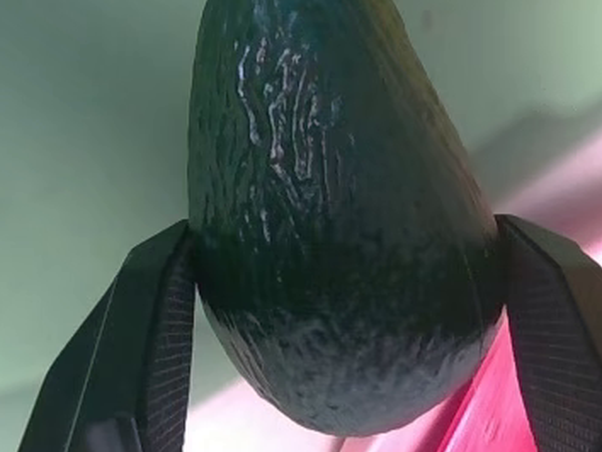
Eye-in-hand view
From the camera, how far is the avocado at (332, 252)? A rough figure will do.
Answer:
approx. 10 centimeters
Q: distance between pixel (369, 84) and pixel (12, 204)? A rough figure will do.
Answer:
approx. 9 centimeters
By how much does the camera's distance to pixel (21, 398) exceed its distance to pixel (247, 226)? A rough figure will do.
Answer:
approx. 6 centimeters
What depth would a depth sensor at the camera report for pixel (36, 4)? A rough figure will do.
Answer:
approx. 13 centimeters
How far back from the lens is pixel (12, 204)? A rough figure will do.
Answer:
approx. 14 centimeters
